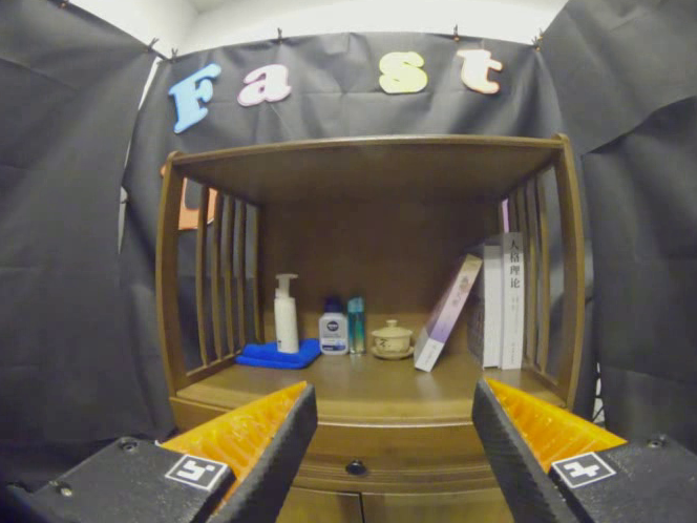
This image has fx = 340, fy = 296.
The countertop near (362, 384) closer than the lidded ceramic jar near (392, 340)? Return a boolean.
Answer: true
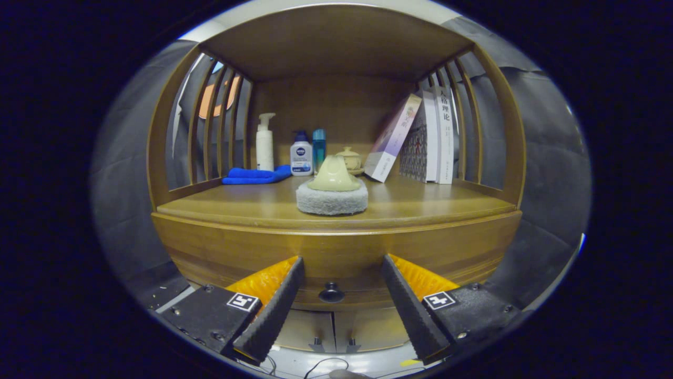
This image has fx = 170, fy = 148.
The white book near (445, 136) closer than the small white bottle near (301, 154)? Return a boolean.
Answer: true
